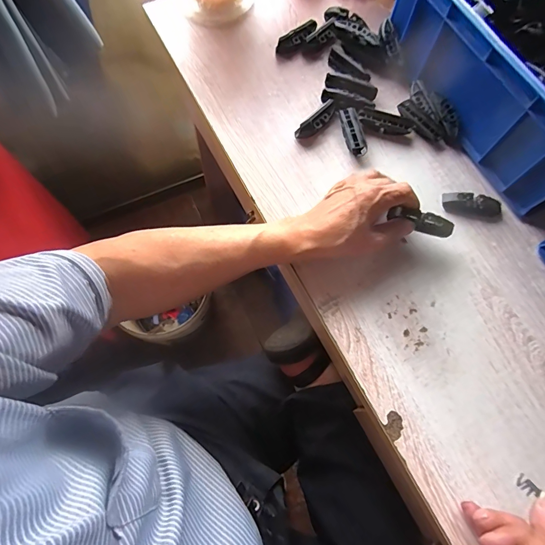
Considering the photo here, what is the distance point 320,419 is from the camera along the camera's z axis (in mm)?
537

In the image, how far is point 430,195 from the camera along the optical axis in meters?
0.47

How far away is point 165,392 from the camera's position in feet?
1.62

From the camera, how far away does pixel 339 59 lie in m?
0.52

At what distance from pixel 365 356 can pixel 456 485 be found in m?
0.15

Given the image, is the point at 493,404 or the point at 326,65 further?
the point at 326,65

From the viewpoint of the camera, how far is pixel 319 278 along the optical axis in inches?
16.40

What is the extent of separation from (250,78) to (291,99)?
66 mm

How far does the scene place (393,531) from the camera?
0.48 metres

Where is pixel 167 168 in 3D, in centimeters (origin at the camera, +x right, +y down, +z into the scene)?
(-35.0, -34.5, 121.3)

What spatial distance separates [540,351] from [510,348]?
1.34 inches

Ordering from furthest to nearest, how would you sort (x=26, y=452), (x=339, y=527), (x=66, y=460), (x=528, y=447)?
1. (x=339, y=527)
2. (x=528, y=447)
3. (x=66, y=460)
4. (x=26, y=452)

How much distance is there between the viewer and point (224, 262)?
0.37m

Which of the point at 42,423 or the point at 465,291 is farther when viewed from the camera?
the point at 465,291

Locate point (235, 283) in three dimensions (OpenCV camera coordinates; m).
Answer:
(-0.126, 0.038, 1.229)

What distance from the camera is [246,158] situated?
465 mm

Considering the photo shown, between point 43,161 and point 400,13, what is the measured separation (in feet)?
3.67

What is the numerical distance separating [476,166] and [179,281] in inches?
16.31

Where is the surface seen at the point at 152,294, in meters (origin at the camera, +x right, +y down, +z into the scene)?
(-0.121, 0.022, 0.369)

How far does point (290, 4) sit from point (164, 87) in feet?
1.85

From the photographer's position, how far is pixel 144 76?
0.98 meters

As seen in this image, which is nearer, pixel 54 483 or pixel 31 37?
pixel 54 483

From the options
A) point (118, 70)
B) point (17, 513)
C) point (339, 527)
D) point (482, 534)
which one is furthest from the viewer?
point (118, 70)
